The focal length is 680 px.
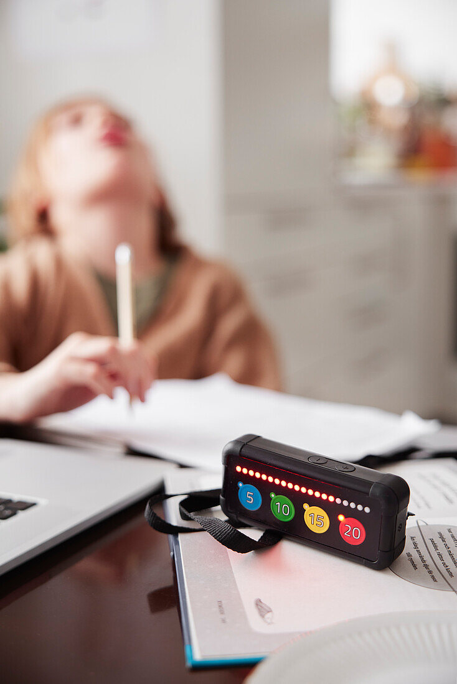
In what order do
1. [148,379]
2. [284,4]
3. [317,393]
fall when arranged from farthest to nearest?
[317,393] → [284,4] → [148,379]

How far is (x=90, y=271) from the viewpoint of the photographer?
109 centimetres

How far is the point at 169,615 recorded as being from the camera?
1.34 ft

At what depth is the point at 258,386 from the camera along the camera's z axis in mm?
1144

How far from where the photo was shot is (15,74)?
173 centimetres

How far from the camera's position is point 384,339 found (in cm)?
268

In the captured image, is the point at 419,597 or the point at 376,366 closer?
the point at 419,597

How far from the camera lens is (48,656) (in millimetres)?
371

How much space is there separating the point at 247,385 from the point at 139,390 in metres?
0.42

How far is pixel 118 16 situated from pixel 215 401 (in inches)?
46.1

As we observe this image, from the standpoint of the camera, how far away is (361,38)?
121 inches

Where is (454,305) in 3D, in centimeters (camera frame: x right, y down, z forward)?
(96, -16, 286)

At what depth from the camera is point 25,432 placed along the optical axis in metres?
0.81

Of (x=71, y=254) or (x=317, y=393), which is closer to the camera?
(x=71, y=254)

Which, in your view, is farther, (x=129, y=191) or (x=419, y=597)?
(x=129, y=191)

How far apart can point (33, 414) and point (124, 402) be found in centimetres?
14

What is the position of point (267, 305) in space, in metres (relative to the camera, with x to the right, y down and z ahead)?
(0.11, -0.10, 1.88)

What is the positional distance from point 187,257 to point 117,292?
6.5 inches

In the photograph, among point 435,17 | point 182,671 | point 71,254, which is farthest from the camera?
point 435,17

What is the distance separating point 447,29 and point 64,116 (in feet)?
8.57

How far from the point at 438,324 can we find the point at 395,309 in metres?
0.29

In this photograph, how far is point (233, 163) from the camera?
171cm

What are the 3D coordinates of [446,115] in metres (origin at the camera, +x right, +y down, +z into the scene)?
(0.95, -0.99, 2.95)
